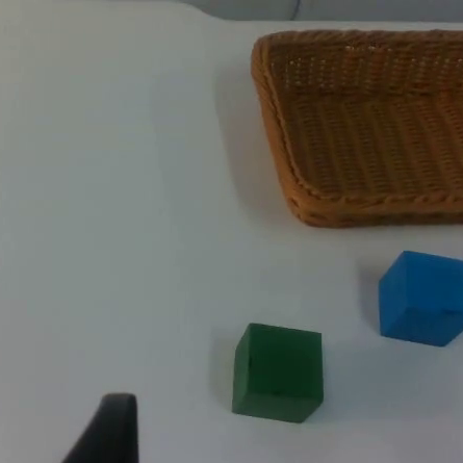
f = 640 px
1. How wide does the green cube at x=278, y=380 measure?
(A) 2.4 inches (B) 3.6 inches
(A) 2.4 inches
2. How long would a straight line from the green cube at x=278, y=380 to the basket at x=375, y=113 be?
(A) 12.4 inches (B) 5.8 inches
(A) 12.4 inches
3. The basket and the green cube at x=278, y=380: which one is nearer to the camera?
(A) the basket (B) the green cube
(B) the green cube
